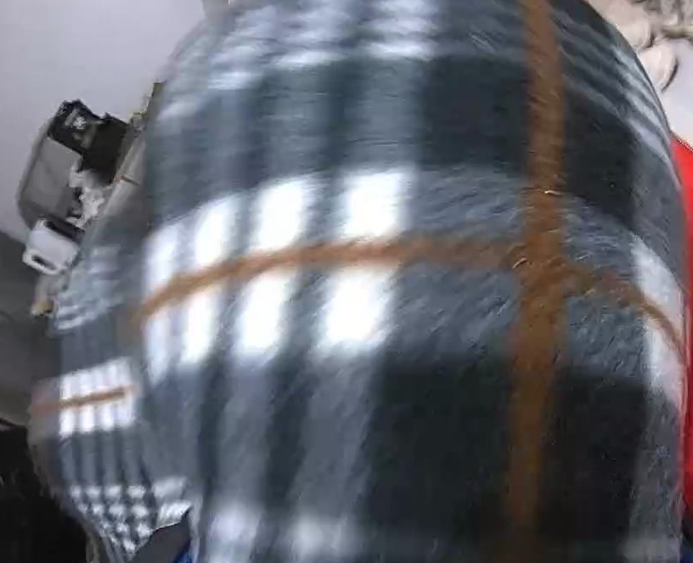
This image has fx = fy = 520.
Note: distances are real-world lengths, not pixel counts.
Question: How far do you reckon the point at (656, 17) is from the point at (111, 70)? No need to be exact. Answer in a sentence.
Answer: The distance of the point at (656, 17) from the point at (111, 70) is about 1.9m.

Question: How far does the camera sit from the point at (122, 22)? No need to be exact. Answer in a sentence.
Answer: The z-distance from the camera to the point at (122, 22) is 1.8m.

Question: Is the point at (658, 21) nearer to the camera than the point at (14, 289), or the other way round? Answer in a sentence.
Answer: Of the point at (14, 289) and the point at (658, 21), nearest the camera position is the point at (658, 21).

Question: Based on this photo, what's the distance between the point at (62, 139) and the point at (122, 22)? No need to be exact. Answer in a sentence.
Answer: The straight-line distance between the point at (62, 139) and the point at (122, 22) is 0.5m.

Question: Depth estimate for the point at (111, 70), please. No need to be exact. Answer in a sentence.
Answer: In camera coordinates, the point at (111, 70) has a depth of 1.9m.

